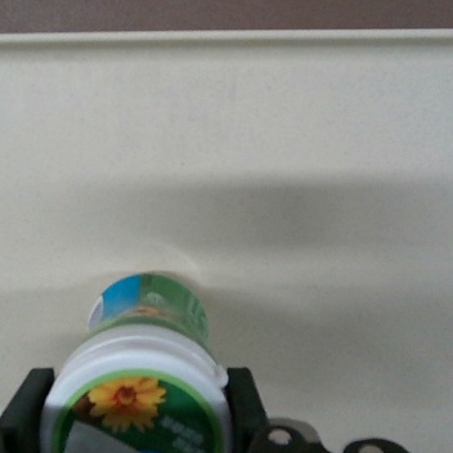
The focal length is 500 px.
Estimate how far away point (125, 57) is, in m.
0.202
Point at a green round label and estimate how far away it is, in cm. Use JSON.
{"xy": [137, 436], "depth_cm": 13.2}
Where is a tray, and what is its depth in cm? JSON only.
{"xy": [360, 196], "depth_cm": 21.1}
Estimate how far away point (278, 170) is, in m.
0.210
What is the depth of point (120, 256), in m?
0.218
